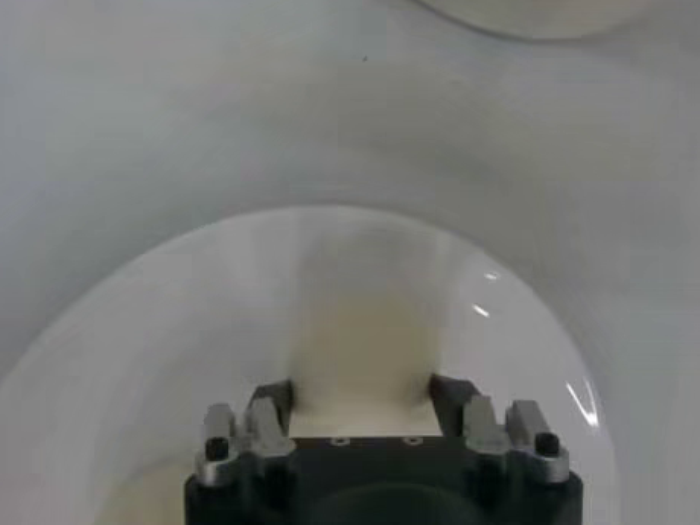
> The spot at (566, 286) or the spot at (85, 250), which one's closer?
The spot at (85, 250).
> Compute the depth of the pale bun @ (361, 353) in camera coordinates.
24.7 cm.
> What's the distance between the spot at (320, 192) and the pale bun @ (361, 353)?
8.3 cm.
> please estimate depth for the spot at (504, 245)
28.0 cm.
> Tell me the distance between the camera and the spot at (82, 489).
21.4 cm.
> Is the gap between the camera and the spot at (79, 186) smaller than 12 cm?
No.
